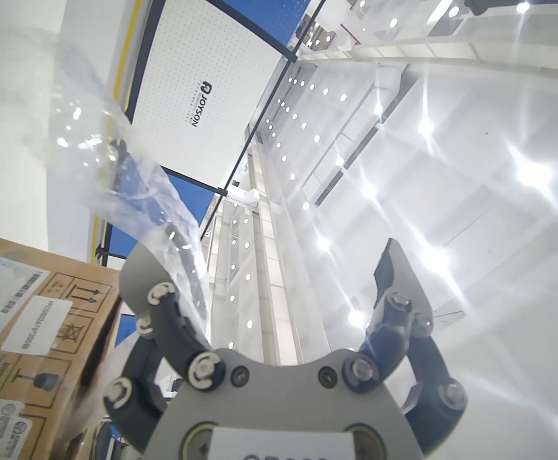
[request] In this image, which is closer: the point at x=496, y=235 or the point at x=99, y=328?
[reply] the point at x=99, y=328
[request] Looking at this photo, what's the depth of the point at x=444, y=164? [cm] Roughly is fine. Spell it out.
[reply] four hundred fifteen centimetres
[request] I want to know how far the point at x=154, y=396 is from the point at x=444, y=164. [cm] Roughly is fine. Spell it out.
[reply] five hundred forty-seven centimetres
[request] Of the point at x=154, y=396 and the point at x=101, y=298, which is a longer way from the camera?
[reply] the point at x=101, y=298
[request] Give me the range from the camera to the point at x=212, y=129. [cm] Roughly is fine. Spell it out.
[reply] two hundred three centimetres
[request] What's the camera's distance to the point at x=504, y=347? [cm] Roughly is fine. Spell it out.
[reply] two hundred eighty centimetres
